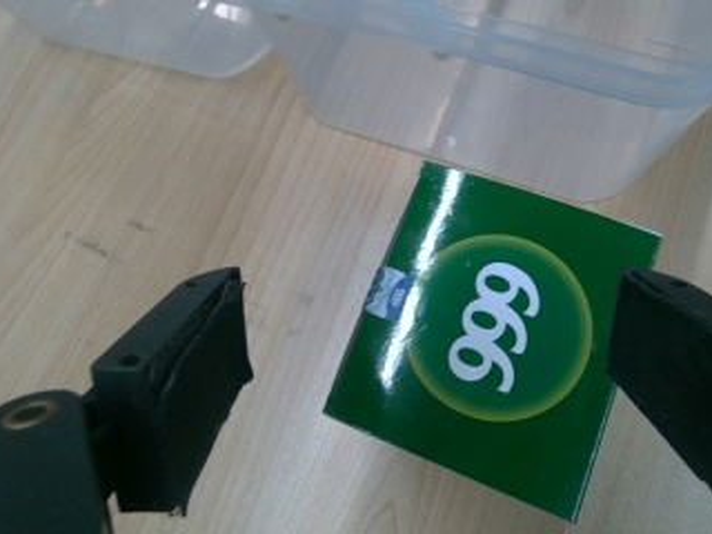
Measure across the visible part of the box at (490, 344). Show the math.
Actual span ≈ 8.4 cm
Edge pixels: (450, 465), (539, 197)
Span in the image = √((539 − 450)² + (465 − 197)²) = 282 px
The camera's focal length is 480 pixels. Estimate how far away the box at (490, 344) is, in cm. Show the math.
Distance = focal length × actual span ÷ span in the image = 480 × 8.4 ÷ 282 = 14.3 cm
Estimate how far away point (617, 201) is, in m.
0.224
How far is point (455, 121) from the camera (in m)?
0.201
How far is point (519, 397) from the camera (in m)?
0.136
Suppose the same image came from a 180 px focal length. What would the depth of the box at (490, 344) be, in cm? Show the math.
Distance = focal length × actual span ÷ span in the image = 180 × 8.4 ÷ 282 = 5.4 cm
